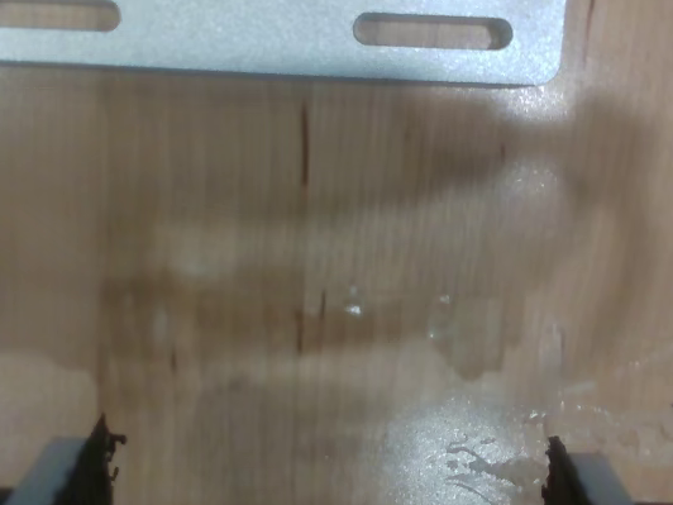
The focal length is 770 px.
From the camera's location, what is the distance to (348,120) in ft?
0.520

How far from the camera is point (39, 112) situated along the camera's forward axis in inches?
6.15

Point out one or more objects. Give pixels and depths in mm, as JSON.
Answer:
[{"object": "metal bracket", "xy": [248, 23], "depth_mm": 151}]

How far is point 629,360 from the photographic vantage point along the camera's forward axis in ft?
0.555

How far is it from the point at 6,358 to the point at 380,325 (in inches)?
3.14

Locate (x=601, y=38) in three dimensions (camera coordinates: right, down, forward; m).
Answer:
(0.054, -0.043, 0.158)

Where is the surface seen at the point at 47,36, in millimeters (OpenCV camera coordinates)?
(-56, -42, 150)

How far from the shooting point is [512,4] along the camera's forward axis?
15.1 centimetres

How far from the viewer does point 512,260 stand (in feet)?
0.540

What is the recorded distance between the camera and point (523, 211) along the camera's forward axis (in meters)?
0.163

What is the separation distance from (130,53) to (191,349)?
6.2 cm

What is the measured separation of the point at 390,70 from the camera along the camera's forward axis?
154 mm

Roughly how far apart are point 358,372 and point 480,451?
33 millimetres

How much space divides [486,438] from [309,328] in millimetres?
47

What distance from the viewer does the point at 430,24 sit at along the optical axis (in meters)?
0.154
